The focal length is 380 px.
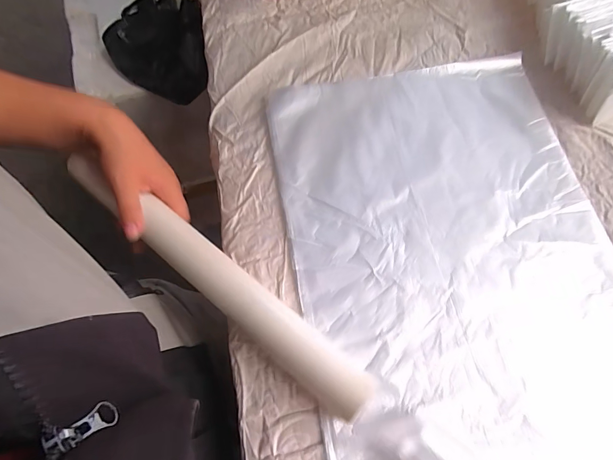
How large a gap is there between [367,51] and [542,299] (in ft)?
1.101

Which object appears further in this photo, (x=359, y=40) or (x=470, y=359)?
(x=359, y=40)

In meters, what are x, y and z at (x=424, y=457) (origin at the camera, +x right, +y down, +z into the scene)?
(0.087, 0.167, 0.277)

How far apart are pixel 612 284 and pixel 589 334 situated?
0.053m

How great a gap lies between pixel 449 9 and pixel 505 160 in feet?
0.734

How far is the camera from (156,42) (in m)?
0.619

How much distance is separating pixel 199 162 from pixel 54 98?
0.491 m

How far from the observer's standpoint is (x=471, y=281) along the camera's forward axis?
13.90 inches

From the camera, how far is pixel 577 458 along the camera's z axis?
0.298 metres

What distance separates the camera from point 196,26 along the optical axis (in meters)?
0.565

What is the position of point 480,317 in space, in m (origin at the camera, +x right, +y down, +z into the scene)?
(0.157, 0.079, 0.340)

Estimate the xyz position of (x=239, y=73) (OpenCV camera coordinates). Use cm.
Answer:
(-7.9, -18.5, 44.5)

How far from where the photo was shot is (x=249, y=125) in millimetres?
420

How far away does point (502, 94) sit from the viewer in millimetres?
426

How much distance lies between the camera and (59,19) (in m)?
1.239

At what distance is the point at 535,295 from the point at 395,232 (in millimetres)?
139

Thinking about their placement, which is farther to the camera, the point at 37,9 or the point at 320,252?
the point at 37,9

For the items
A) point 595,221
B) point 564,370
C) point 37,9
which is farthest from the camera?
point 37,9

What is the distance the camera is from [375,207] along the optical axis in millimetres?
380

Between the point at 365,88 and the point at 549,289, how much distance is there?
28.0 cm

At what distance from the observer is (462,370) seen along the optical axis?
325mm

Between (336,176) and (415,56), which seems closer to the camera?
(336,176)

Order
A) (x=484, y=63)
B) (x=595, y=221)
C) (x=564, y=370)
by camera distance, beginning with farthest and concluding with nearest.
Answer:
(x=484, y=63) > (x=595, y=221) > (x=564, y=370)
